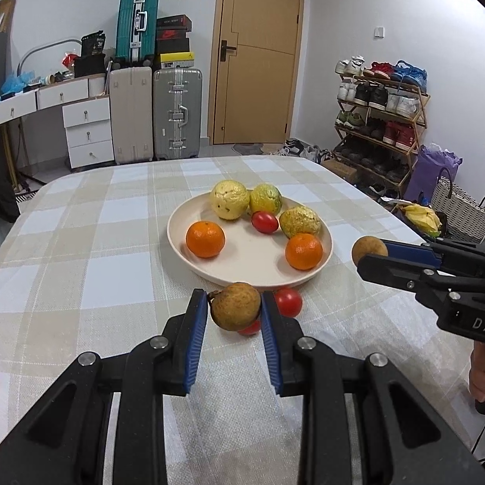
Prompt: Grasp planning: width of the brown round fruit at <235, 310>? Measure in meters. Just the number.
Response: 0.026

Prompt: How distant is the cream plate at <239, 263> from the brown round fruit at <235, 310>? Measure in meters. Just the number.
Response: 0.164

